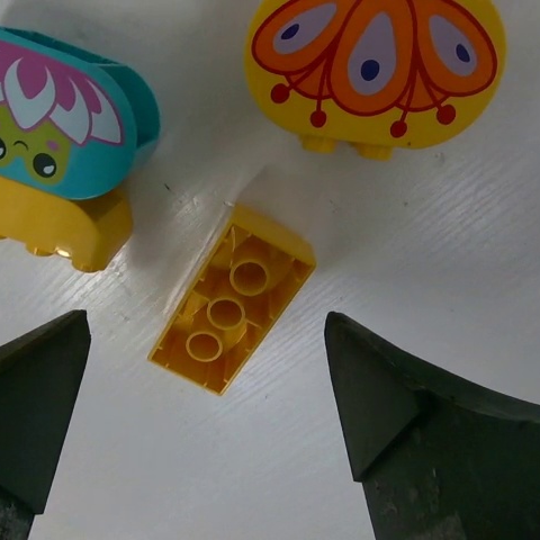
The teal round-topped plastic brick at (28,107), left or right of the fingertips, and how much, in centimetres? For the teal round-topped plastic brick at (28,107): 4.7 centimetres left.
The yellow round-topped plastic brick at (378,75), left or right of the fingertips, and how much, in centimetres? For the yellow round-topped plastic brick at (378,75): 4.4 centimetres right.
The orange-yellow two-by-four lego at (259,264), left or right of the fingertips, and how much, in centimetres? For the orange-yellow two-by-four lego at (259,264): 1.8 centimetres right.
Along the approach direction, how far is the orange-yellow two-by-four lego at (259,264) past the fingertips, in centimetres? 1.2 centimetres ahead.
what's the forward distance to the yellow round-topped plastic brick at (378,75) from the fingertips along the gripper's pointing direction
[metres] Something like 0.025 metres.
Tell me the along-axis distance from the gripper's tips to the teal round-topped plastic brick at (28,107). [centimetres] 2.8 centimetres from the fingertips.
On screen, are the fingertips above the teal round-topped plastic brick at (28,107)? No.
